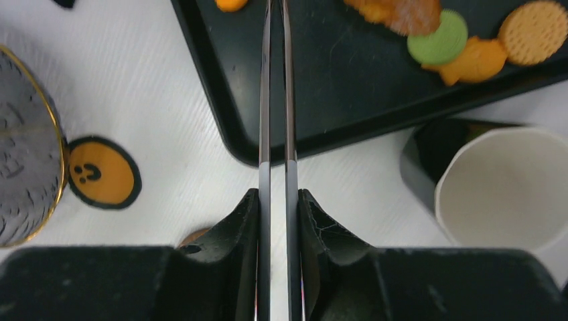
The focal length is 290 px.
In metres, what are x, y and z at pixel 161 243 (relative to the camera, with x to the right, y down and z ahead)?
(-0.137, 0.092, 0.326)

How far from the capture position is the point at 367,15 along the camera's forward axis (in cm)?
23.1

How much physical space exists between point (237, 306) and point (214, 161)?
243 millimetres

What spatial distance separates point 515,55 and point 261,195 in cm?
25.1

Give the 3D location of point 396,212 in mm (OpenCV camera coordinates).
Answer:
(115, 51, 292)

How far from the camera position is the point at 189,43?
0.812 ft

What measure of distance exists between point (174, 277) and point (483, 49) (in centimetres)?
28.7

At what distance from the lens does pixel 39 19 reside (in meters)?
0.28

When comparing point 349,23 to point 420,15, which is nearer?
point 420,15

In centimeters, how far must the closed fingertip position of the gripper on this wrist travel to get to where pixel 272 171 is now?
14.4

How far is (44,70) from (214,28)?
0.18m

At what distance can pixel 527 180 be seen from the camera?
0.559 ft

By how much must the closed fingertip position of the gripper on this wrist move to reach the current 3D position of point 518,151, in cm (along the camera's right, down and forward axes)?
(13.8, -2.3, 1.6)

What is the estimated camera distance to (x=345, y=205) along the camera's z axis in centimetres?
29.5

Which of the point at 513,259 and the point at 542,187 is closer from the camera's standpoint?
the point at 513,259

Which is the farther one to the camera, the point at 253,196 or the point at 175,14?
the point at 175,14

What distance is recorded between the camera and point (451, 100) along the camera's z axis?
0.25m

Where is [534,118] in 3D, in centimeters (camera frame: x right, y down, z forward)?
(22.7, -3.9, 25.9)

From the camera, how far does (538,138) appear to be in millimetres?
159

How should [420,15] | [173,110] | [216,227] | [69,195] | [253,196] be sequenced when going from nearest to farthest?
1. [216,227]
2. [253,196]
3. [420,15]
4. [173,110]
5. [69,195]

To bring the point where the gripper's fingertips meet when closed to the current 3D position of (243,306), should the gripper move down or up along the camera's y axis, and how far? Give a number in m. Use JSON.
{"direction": "down", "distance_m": 0.019}

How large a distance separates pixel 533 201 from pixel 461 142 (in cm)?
5.3

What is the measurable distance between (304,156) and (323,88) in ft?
0.22

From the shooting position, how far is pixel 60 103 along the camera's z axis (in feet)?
0.97

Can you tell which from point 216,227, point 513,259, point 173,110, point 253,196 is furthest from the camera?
point 173,110

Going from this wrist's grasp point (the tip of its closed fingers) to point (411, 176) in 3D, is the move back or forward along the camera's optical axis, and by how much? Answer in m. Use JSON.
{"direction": "forward", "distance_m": 0.083}

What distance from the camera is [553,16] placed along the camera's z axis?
228mm
